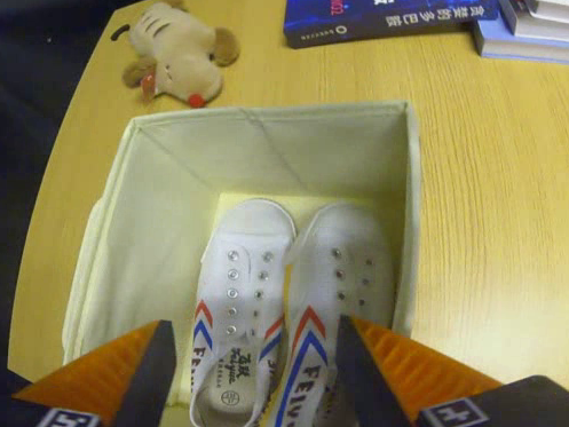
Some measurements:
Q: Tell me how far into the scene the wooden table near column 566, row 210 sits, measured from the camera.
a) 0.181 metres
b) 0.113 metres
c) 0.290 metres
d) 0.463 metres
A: c
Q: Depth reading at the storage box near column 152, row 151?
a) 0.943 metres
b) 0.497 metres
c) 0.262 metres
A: c
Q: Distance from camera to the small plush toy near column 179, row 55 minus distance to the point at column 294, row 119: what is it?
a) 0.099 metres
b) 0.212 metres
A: b
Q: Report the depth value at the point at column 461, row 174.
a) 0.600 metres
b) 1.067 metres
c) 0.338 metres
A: c
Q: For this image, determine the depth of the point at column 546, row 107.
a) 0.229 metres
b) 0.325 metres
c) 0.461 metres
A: b
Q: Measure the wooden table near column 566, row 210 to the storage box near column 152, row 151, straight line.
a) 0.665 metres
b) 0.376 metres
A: b
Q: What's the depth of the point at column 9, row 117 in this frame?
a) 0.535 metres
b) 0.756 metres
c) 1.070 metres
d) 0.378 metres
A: b
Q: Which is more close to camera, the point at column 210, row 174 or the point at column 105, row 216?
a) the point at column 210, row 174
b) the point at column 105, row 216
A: b
